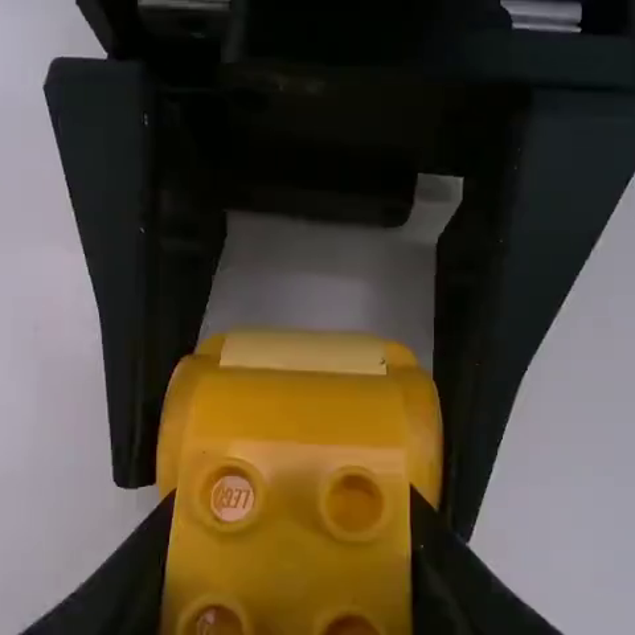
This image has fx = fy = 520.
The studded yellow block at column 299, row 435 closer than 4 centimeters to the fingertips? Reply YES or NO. YES
